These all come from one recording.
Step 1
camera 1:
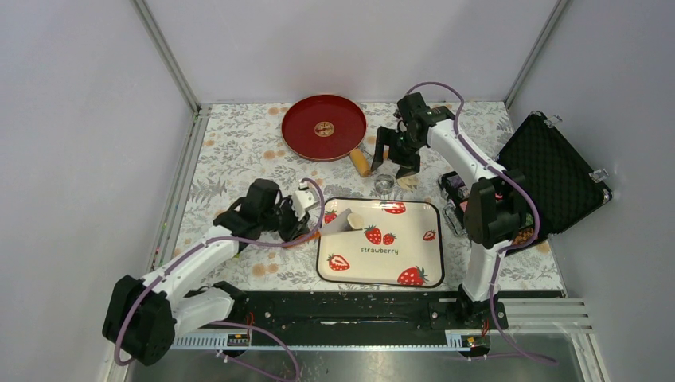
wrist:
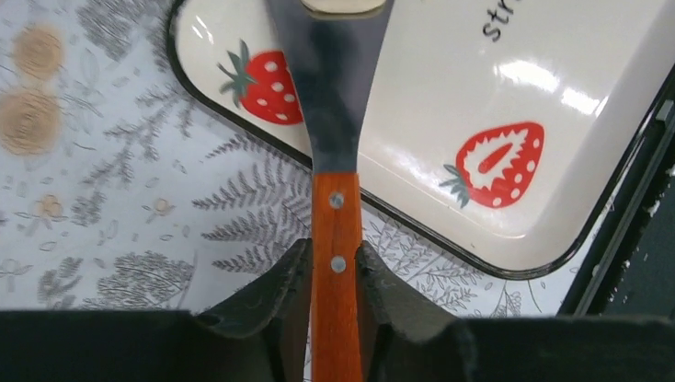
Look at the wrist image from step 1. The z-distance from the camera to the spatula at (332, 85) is 21.7 centimetres.
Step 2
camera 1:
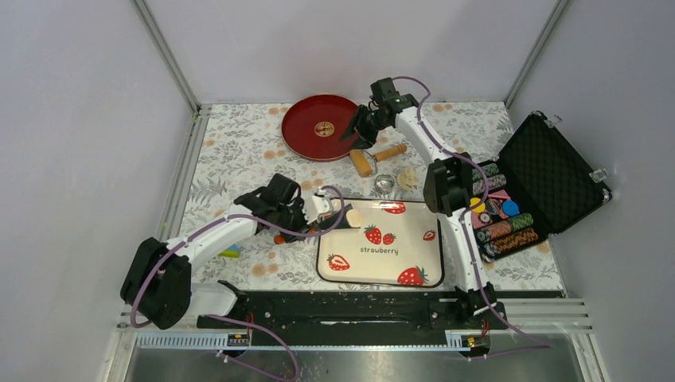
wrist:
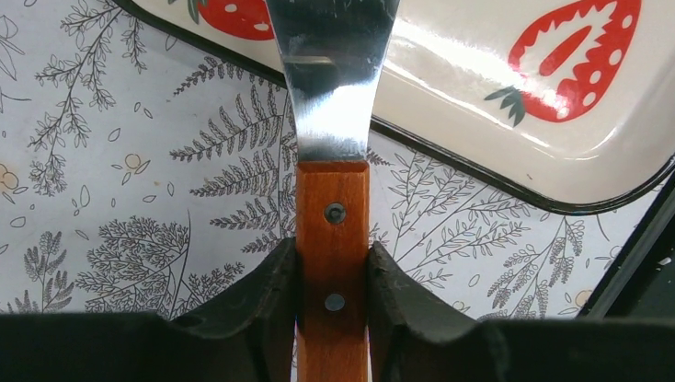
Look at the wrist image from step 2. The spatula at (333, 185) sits 12.2 centimetres from the camera.
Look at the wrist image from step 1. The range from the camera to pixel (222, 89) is 22.5 centimetres.
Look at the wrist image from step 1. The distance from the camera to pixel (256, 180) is 23.5 centimetres.
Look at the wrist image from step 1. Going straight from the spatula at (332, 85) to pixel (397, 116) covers 4.4 centimetres.
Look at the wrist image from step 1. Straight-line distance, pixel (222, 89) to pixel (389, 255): 13.6 centimetres.
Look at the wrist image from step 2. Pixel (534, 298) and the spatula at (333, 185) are 14.8 centimetres apart.
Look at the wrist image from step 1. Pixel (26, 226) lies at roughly 23.0 centimetres from the camera.
